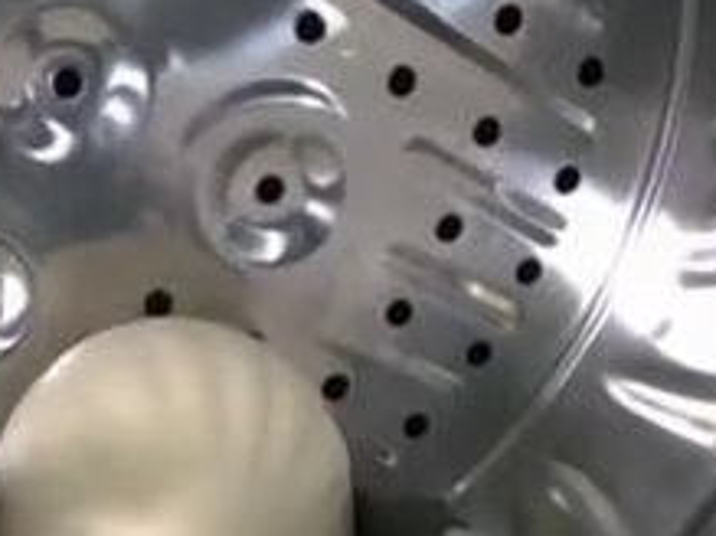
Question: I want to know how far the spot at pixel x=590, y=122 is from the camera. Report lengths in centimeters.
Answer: 26.3 cm

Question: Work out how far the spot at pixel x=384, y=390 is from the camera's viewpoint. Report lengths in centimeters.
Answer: 26.4 cm

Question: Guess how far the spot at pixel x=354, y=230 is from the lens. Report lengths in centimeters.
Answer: 25.0 cm

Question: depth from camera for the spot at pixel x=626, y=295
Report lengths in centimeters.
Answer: 26.7 cm

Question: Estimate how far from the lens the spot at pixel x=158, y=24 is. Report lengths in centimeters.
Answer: 21.9 cm

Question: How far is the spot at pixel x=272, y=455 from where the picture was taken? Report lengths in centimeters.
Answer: 22.7 cm

